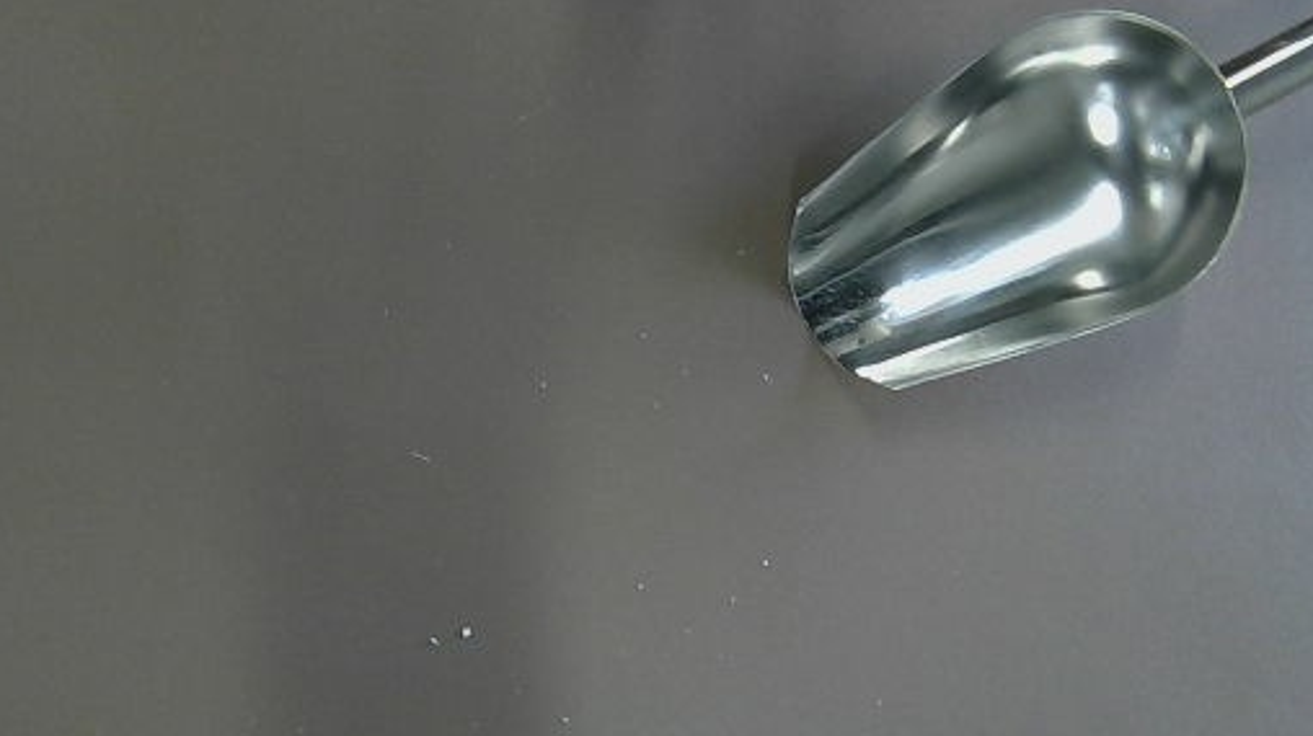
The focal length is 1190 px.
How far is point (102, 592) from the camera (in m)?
0.392
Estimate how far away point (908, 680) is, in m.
0.408
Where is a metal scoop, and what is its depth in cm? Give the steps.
Position in the image: (1053, 192)
Opposite edges: (1081, 13), (1219, 243)
Size in the image = √((1219 − 1081)² + (243 − 13)²) = 268 px
True size ≈ 8.7 cm
Depth = focal length × true size / size in the image = 1190 × 8.7 / 268 = 38.6 cm
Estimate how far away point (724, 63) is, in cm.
40.8
